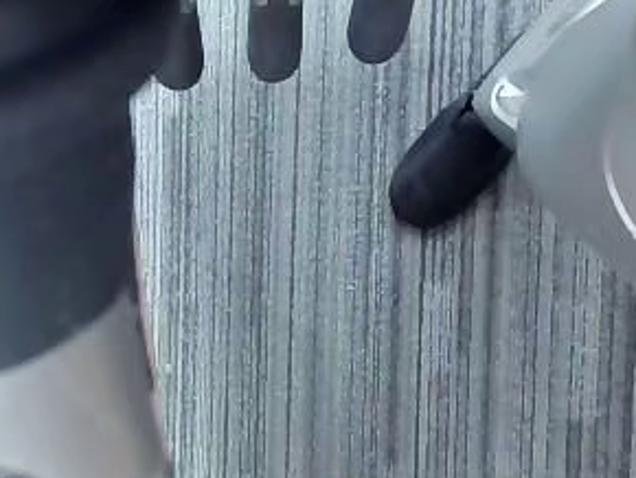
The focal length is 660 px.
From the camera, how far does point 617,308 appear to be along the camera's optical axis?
1.888 ft

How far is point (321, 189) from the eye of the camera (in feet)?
2.035

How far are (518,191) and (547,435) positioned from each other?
203mm

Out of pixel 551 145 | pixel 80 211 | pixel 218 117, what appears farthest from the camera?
pixel 218 117

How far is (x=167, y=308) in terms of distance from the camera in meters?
0.659

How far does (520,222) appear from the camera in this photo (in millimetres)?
586

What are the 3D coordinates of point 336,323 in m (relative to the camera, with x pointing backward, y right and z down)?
(-0.623, 0.015, 0.077)

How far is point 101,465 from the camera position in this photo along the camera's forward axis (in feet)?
0.253

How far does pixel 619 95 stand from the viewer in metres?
0.188

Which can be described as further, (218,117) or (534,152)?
(218,117)

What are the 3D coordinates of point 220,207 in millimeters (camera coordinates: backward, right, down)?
(-642, -96, -32)

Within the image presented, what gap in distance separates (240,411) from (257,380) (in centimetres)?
3.6

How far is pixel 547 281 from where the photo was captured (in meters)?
0.585

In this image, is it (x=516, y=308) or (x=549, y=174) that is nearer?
(x=549, y=174)

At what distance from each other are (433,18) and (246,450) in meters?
0.435

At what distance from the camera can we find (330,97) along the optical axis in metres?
0.614

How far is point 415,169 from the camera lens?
0.574m

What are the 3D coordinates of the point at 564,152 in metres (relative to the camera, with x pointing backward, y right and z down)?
(-0.242, 0.083, -0.030)

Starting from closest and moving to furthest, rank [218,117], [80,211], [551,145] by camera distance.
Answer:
[80,211], [551,145], [218,117]

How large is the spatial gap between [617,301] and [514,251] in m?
0.084

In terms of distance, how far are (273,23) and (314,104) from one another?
40.8 centimetres

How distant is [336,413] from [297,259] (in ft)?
0.476
